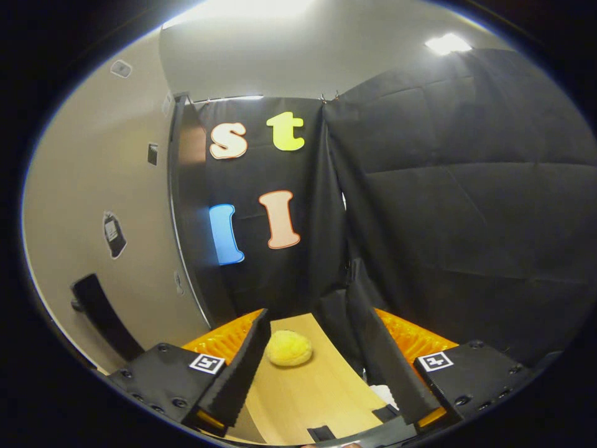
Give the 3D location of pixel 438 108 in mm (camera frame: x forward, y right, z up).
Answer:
(431, 454, 451)

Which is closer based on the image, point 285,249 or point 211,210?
point 211,210

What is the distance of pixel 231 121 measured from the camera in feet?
2.817

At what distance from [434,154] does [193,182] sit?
72.4cm

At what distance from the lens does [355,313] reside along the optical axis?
930 millimetres

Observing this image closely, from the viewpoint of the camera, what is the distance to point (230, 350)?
0.086 meters

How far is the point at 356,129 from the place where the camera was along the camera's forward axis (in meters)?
0.797

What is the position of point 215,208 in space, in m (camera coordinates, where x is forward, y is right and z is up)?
(0.835, -0.373, 0.078)

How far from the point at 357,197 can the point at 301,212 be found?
29.3 cm

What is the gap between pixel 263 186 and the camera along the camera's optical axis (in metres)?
0.933

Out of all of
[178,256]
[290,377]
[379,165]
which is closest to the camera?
[178,256]

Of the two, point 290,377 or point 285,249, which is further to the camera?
point 285,249

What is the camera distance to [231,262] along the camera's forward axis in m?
0.862

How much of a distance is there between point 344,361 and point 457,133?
3.215ft

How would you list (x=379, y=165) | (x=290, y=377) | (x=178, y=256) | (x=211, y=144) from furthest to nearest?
(x=211, y=144) > (x=379, y=165) > (x=290, y=377) > (x=178, y=256)

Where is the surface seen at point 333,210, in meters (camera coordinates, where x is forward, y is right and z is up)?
(0.981, 0.175, 0.080)

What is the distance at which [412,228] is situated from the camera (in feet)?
2.029

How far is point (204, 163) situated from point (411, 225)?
0.763 meters

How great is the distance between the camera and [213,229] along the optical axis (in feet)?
2.737

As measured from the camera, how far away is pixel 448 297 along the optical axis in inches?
19.18

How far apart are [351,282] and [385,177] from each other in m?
0.613

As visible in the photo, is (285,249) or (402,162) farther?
(285,249)

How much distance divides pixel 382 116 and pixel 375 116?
0.129ft
